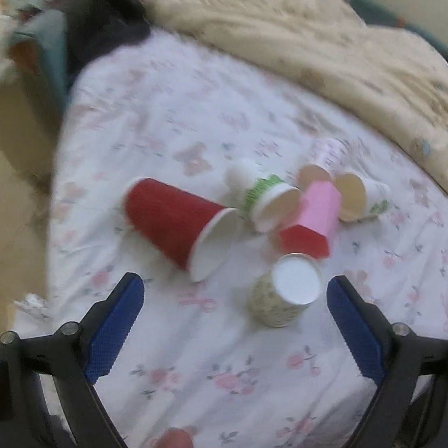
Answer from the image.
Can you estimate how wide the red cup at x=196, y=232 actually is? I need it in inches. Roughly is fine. about 3 inches
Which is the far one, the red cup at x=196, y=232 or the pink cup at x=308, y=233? the pink cup
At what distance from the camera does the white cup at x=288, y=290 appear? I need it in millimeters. about 217 millimeters
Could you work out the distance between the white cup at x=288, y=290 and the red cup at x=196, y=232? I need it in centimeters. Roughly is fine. about 10 centimeters
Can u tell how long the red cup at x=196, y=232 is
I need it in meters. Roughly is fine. about 0.13 meters
